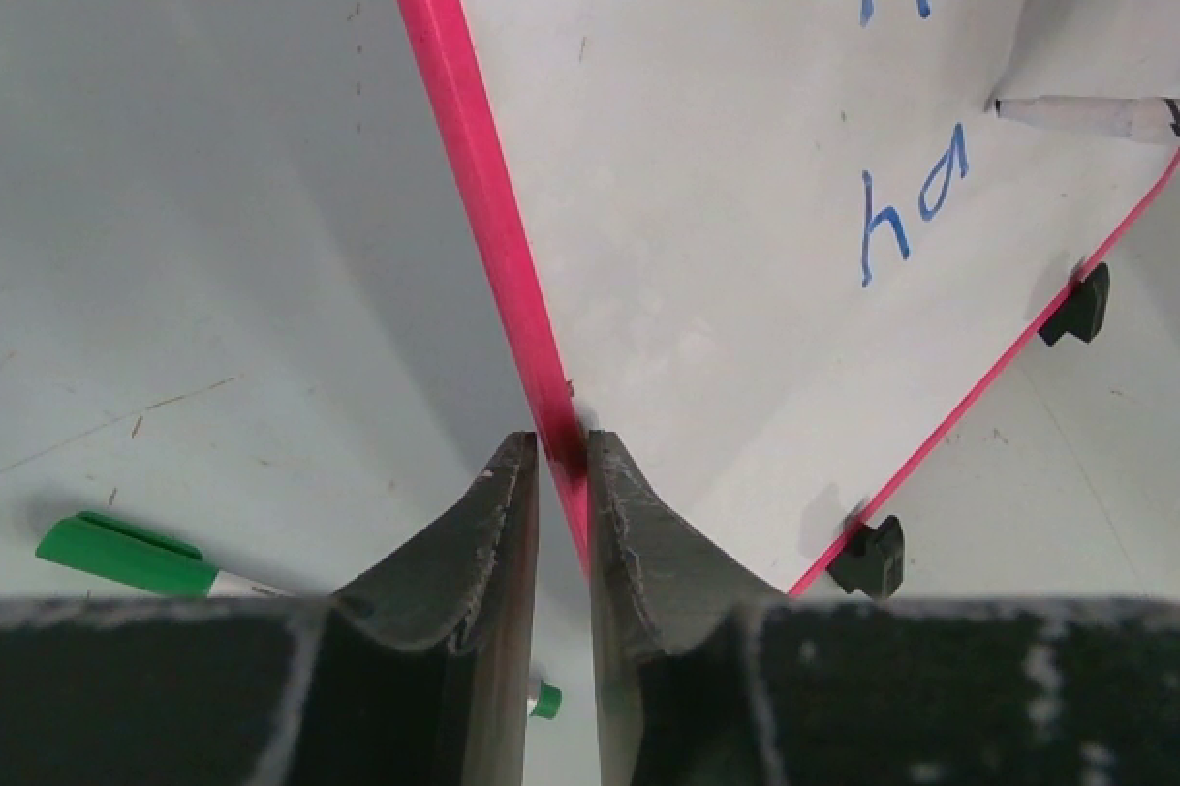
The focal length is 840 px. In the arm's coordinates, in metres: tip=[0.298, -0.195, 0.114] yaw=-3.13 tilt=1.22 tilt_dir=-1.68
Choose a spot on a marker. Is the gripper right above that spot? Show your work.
Marker: at (1171, 122)
Spot straight below the gripper: (448, 530)
Error right in the image ~ 0.133 m
Error up in the image ~ 0.075 m
Image right, in the arm's axes = (cos(yaw), sin(yaw)) = (cos(-3.13), sin(-3.13)) = (-1.000, -0.012)
Image up, in the arm's axes = (-sin(yaw), cos(yaw)) = (0.012, -1.000)
Move = error right * image right + error up * image up = 0.133 * (-1.000, -0.012) + 0.075 * (0.012, -1.000) = (-0.132, -0.077) m
Target = tip + move = (0.298, -0.195) + (-0.132, -0.077) = (0.166, -0.272) m
Length of the move = sqrt((-0.132)**2 + (-0.077)**2) = 0.153 m
Lined up (within 0.02 m)? 0.153 >= 0.02, so no
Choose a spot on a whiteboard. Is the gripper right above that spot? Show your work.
Whiteboard: at (807, 241)
Spot straight below the gripper: (448, 530)
Error right in the image ~ 0.053 m
Error up in the image ~ 0.046 m
Image right, in the arm's axes = (cos(yaw), sin(yaw)) = (cos(-3.13), sin(-3.13)) = (-1.000, -0.012)
Image up, in the arm's axes = (-sin(yaw), cos(yaw)) = (0.012, -1.000)
Move = error right * image right + error up * image up = 0.053 * (-1.000, -0.012) + 0.046 * (0.012, -1.000) = (-0.052, -0.047) m
Target = tip + move = (0.298, -0.195) + (-0.052, -0.047) = (0.246, -0.242) m
Length of the move = sqrt((-0.052)**2 + (-0.047)**2) = 0.070 m
Lined up (within 0.02 m)? 0.070 >= 0.02, so no
